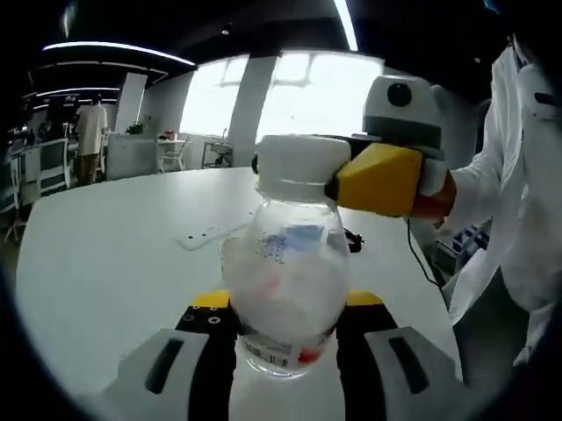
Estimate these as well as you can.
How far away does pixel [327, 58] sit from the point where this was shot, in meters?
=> 2.117
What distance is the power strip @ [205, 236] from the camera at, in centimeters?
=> 38.3
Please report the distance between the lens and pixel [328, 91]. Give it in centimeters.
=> 225.7
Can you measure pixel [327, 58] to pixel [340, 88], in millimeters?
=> 617
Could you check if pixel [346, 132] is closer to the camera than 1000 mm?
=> no
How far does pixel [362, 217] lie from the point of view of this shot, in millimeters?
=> 809
